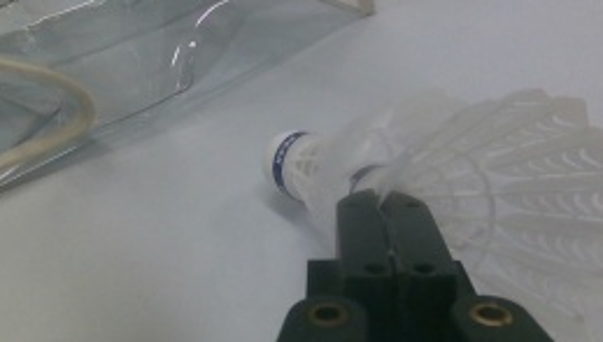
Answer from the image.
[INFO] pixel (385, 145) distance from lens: 132 mm
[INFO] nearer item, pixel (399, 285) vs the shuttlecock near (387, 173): Pixel (399, 285)
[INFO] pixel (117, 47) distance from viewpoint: 335 mm
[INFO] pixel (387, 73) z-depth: 264 mm
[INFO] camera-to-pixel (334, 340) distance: 65 mm
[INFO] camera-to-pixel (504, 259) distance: 126 mm
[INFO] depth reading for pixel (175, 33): 335 mm
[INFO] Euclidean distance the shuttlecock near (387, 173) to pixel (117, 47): 262 mm
